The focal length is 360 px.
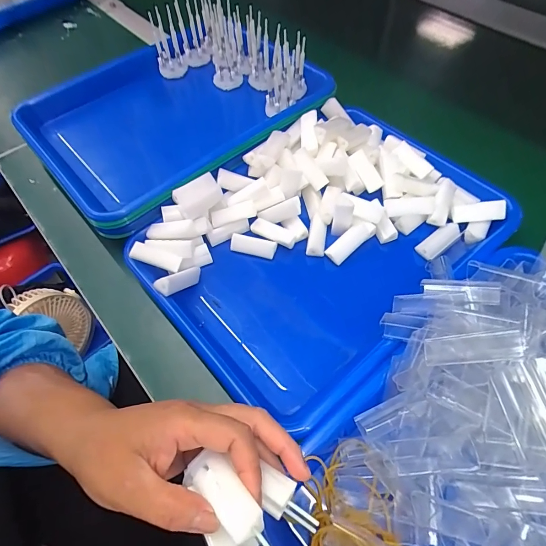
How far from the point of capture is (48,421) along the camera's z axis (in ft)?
0.768

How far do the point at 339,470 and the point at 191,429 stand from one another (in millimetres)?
127

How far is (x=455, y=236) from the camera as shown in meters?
0.362

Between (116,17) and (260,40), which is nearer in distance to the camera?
(260,40)

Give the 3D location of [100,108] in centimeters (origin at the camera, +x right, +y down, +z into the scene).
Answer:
(-23.1, -22.0, 47.9)

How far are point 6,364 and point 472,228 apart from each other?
1.446 ft

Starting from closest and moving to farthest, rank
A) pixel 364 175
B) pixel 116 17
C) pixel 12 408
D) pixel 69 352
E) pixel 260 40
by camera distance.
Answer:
pixel 12 408, pixel 69 352, pixel 364 175, pixel 260 40, pixel 116 17

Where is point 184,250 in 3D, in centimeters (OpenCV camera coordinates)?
(-8.5, -2.1, 34.3)

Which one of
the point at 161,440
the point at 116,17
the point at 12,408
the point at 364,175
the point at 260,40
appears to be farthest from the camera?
the point at 116,17

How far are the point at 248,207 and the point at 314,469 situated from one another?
0.248 m

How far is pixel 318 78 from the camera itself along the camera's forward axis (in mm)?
452

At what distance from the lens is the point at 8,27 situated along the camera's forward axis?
2.014 feet

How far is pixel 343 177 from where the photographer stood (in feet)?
1.249

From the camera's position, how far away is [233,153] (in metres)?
0.390

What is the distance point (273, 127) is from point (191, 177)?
0.378 feet

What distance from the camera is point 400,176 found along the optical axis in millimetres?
376

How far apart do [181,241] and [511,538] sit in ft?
1.087

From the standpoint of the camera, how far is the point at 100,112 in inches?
18.95

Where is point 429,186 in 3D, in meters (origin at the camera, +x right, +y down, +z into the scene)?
(0.162, -0.089, 0.377)

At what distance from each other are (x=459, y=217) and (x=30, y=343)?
1.353 ft

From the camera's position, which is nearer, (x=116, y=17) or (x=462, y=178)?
(x=462, y=178)

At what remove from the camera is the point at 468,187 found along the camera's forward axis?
38.4 cm

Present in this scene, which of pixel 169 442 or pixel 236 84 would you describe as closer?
pixel 169 442
